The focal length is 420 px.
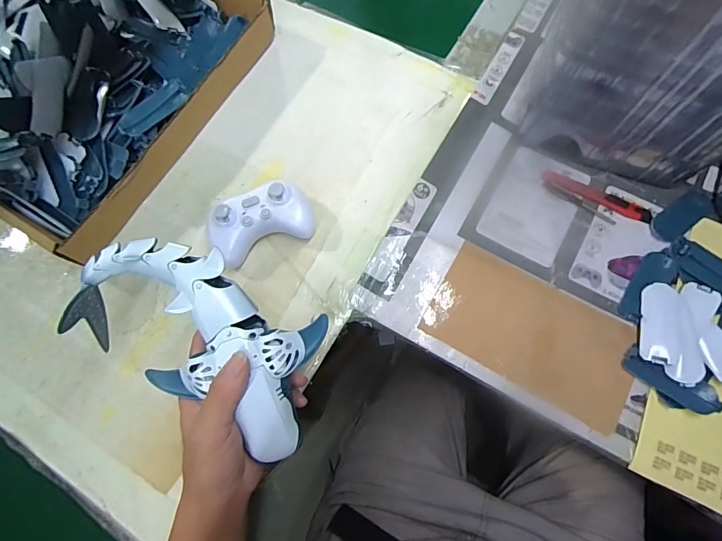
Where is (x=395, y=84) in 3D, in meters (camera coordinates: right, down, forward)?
(0.044, -0.235, 0.524)

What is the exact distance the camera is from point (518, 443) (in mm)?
713

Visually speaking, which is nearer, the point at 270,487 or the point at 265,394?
the point at 265,394

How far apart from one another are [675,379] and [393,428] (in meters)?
0.35

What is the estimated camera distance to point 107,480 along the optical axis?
15.51 inches

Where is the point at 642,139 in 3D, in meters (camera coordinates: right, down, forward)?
(0.286, -0.133, 0.422)

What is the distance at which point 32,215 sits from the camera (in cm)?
43.6

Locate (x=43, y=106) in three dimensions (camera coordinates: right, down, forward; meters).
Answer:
(-0.340, -0.175, 0.445)

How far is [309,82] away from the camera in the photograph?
1.759ft

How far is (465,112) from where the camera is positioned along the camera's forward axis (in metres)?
0.51

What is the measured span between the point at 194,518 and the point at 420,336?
0.25 m

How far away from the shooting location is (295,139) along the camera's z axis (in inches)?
20.07

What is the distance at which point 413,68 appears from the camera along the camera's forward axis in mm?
527

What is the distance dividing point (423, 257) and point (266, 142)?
23.9 cm

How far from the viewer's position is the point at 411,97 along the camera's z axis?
516 millimetres

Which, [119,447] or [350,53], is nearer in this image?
[119,447]

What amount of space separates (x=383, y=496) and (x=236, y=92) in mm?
555

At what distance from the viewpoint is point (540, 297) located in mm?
440

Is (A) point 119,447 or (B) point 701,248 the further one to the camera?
(B) point 701,248

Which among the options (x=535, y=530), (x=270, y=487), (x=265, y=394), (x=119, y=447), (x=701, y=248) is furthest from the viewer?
(x=270, y=487)

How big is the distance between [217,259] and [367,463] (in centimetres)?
39.6

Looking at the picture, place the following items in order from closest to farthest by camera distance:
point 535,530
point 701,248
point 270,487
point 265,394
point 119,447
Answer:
point 265,394 < point 119,447 < point 701,248 < point 535,530 < point 270,487

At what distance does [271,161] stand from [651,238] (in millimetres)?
437
